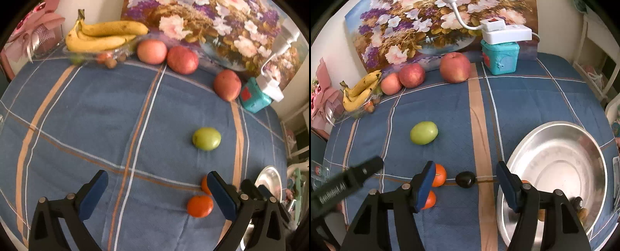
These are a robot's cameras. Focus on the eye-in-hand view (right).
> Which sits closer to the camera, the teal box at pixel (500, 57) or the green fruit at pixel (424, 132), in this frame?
green fruit
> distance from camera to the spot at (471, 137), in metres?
0.198
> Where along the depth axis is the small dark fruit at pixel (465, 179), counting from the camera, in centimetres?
15.3
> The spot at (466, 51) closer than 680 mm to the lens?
Yes
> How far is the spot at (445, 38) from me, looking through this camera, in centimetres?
24.4
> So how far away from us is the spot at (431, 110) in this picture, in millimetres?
242
